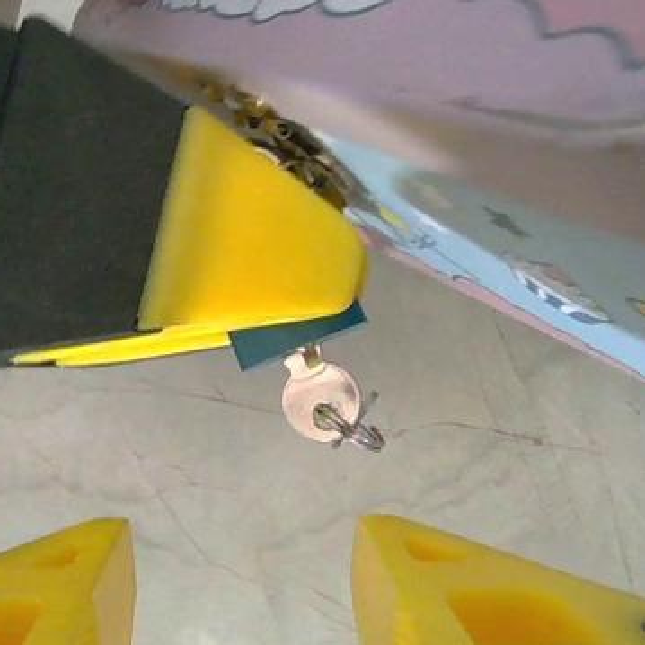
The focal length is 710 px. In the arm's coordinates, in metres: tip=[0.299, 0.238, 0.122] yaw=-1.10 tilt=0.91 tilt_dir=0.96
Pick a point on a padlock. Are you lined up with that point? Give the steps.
Padlock: pixel (320, 397)
Where the gripper would land if lowered straight down: (462, 532)
Error right in the image ≈ -0.004 m
Error up in the image ≈ 0.026 m
Image right, in the arm's axes = (cos(yaw), sin(yaw)) = (cos(-1.10), sin(-1.10)) = (0.454, -0.891)
Image up, in the arm's axes = (-sin(yaw), cos(yaw)) = (0.891, 0.454)
Move = error right · image right + error up · image up = -0.004 · (0.454, -0.891) + 0.026 · (0.891, 0.454) = (0.021, 0.015) m
Target = tip + move = (0.299, 0.238) + (0.021, 0.015) = (0.320, 0.253) m
Distance to move = √(0.021² + 0.015²) = 0.026 m
Lined up (within 0.02 m)? 0.026 ≥ 0.02, so no
